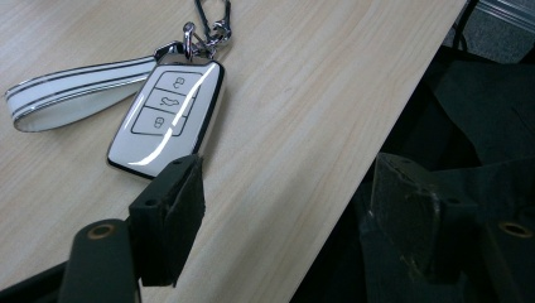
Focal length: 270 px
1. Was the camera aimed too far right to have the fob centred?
Yes
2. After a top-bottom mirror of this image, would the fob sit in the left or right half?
Left
